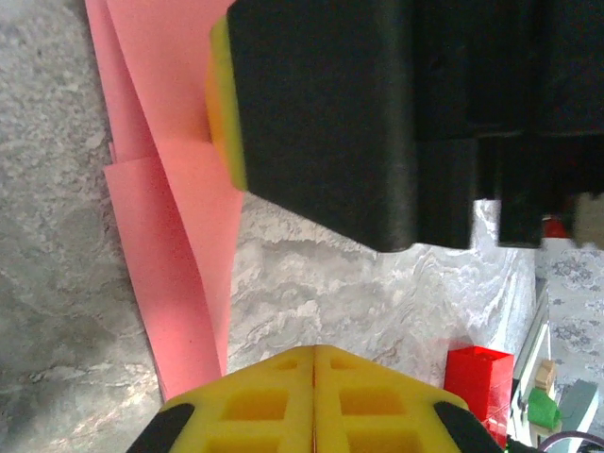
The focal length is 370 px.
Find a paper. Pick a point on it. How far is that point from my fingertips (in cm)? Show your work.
Where the fingertips would meet: at (311, 366), depth ≈ 9.3 cm
Paper: at (152, 42), depth ≈ 10.0 cm
Forward = object depth - fingertip depth = 10.0 - 9.3 = 0.7 cm
Right of the fingertips ≈ -4.3 cm
Down from the fingertips ≈ -8.5 cm
Total distance = √(forward² + right² + down²) = √(0.7² + (-4.3)² + (-8.5)²) = 9.6 cm
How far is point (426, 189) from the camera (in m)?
0.07
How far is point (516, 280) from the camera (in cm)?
42.6
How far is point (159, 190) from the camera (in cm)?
10.4
